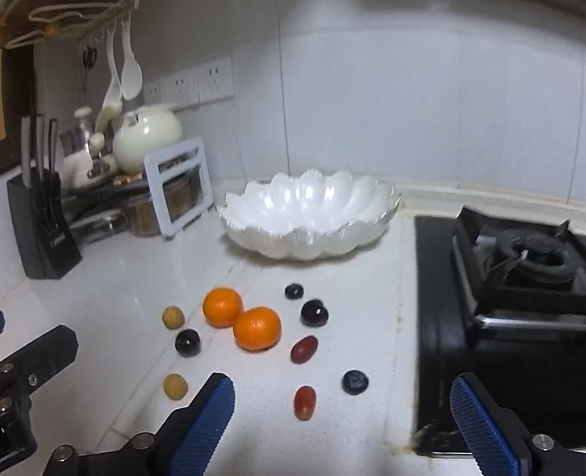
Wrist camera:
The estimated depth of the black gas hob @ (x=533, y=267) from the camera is 28 cm.
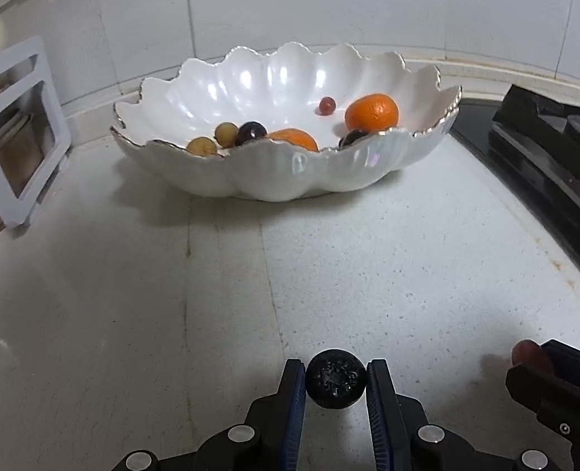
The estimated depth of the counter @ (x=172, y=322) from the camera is 18 cm.
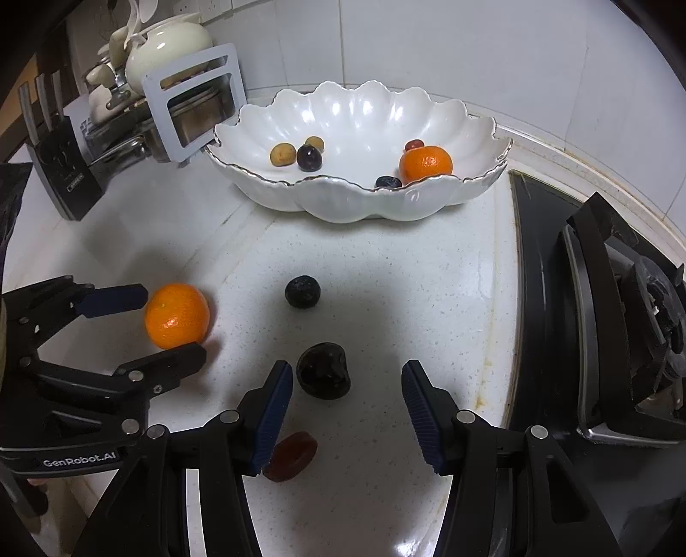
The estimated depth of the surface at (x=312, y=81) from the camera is 32 cm.
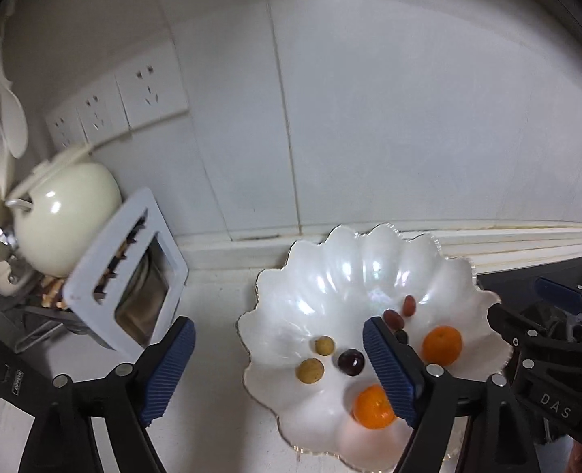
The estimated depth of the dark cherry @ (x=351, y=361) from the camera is 22 cm.
